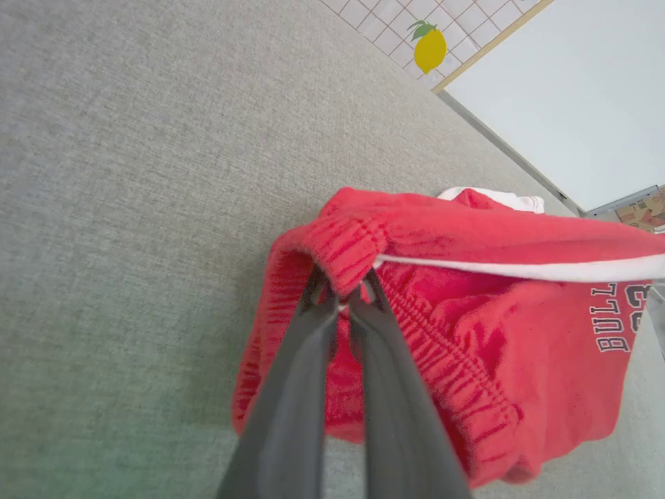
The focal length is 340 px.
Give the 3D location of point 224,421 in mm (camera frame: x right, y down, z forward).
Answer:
(-34, 54, 108)

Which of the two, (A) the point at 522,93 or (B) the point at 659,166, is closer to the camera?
(A) the point at 522,93

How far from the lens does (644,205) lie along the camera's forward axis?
1917mm

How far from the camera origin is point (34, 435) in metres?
0.082

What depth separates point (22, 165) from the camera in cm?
9.7

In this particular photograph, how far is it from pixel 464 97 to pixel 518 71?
0.492ft

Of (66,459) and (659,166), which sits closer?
(66,459)

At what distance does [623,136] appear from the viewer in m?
1.057

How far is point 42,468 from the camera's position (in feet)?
0.266

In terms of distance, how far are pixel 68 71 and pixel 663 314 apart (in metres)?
2.773

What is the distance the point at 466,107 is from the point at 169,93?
1.069 m

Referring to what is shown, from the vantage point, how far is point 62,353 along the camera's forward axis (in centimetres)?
9.0

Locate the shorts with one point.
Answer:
(514, 360)

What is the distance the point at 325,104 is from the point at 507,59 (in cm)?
93.0

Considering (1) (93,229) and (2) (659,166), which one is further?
(2) (659,166)

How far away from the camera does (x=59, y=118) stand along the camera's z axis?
0.106 meters

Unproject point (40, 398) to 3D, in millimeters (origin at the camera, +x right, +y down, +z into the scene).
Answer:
(-74, 38, 85)

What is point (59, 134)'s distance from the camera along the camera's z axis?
10.5 cm
